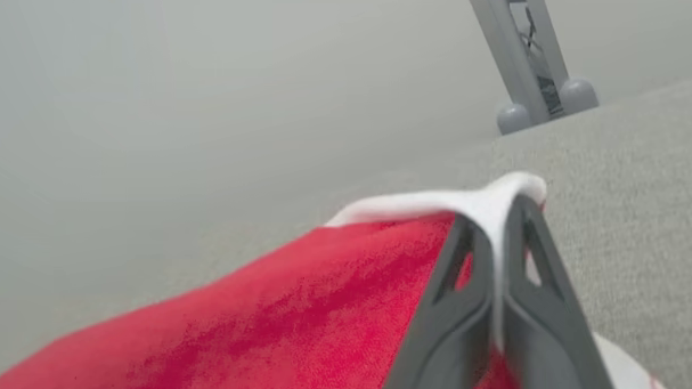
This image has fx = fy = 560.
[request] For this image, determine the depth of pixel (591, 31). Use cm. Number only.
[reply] 53.2
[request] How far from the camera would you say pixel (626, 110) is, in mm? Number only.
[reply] 275
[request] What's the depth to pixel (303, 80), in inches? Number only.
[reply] 25.0
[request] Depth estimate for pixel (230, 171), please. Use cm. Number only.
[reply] 72.9
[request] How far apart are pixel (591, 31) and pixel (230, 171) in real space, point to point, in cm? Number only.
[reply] 45.1
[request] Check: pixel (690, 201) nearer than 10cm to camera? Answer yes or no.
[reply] no
